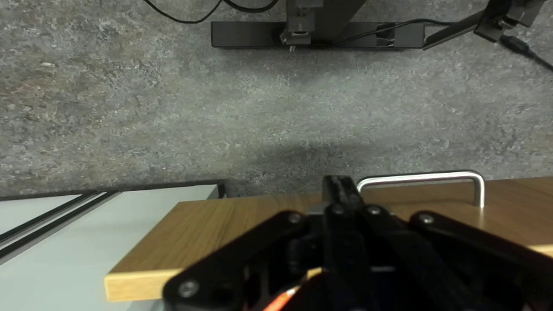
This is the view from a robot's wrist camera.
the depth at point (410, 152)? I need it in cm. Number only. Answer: 101.9
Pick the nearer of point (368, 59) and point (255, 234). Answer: point (255, 234)
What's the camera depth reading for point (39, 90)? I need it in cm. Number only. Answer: 103.6
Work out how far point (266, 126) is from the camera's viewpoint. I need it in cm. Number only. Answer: 102.4
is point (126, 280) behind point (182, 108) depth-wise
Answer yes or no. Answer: No.
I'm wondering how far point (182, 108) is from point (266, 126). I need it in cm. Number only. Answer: 28.2
